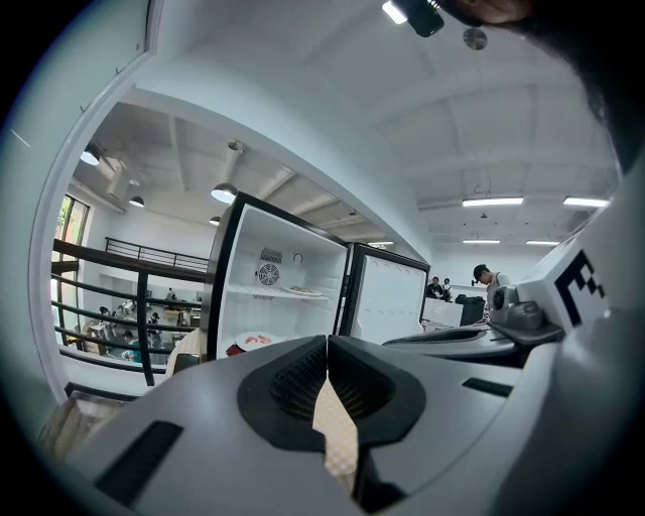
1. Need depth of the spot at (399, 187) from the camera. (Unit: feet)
9.4 ft.
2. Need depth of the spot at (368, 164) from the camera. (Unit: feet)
6.8 ft.
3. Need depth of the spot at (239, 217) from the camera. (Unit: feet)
1.0 ft.
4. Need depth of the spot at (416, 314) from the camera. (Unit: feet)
1.9 ft.
